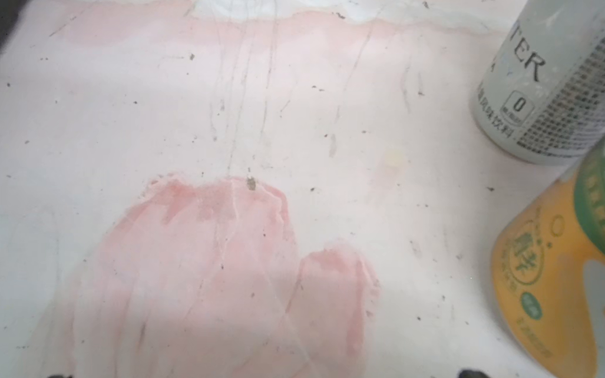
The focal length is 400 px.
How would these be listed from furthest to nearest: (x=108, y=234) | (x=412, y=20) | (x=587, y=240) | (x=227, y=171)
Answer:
(x=412, y=20) > (x=227, y=171) > (x=108, y=234) > (x=587, y=240)

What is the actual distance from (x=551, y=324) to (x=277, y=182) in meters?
0.11

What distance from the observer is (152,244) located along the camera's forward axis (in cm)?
15.8

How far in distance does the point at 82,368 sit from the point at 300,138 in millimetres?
126

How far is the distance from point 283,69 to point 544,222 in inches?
5.55

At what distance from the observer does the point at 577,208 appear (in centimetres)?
11.7

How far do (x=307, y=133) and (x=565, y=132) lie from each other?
0.357 ft

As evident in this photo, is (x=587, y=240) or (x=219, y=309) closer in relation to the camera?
(x=587, y=240)

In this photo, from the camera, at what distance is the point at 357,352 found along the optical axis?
0.15 m

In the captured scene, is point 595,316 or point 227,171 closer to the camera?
point 595,316

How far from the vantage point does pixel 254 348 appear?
0.469ft

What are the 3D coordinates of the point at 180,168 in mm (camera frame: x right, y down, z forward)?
(-57, -9, 178)

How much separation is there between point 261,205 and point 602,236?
0.11m

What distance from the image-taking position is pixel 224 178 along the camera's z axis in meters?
0.18

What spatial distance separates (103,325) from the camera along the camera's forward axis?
0.14 metres

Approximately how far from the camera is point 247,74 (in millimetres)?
213

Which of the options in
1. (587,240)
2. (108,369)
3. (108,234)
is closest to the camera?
(587,240)

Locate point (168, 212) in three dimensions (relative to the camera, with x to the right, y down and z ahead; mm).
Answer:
(-58, 9, 166)

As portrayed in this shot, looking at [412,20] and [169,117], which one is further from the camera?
[412,20]

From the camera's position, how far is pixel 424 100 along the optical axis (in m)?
0.21

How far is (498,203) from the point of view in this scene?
0.610 ft

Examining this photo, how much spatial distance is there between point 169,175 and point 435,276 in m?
0.12

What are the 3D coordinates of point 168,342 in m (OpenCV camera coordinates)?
(-0.049, 0.051, 0.140)
